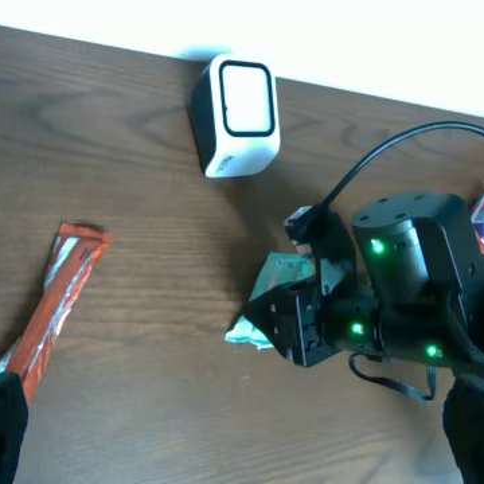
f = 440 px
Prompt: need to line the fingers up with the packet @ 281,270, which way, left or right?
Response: Right, judging by the image.

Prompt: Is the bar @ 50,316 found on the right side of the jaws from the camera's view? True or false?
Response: false

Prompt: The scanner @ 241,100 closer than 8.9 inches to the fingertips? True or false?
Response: false

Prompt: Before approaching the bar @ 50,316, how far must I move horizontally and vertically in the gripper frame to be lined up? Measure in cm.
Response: To center the bar @ 50,316 on the tool axis, the gripper moves 15.4 centimetres to the left and 14.4 centimetres down.

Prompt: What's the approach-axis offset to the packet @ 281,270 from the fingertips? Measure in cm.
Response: Something like 35.4 centimetres.

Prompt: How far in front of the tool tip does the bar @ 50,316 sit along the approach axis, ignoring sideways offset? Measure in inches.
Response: I'd say 9.0 inches.

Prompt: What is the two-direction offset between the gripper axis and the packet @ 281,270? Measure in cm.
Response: The gripper should go 5.2 centimetres to the right and 17.1 centimetres down.

